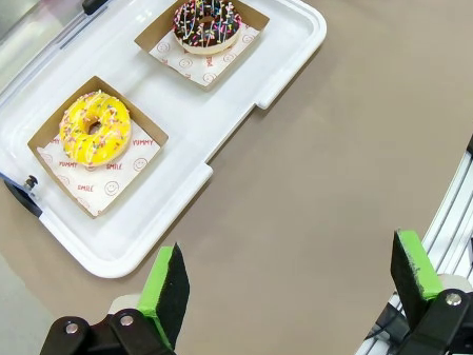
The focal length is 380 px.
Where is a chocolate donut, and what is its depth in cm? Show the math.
Position in the image: (207, 23)
Edge pixels: (173, 25), (239, 25)
Size in the image = 239 - 173 = 66 px
Physical size ≈ 9.0 cm
Depth = focal length * physical size / size in the image = 380 * 9.0 / 66 = 51.8 cm
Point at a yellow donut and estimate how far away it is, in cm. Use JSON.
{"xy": [92, 150], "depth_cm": 40.9}
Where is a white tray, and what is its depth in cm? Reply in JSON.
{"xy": [197, 118], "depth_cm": 47.0}
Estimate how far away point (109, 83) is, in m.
0.482
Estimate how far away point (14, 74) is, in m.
0.292
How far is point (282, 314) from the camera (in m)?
0.388
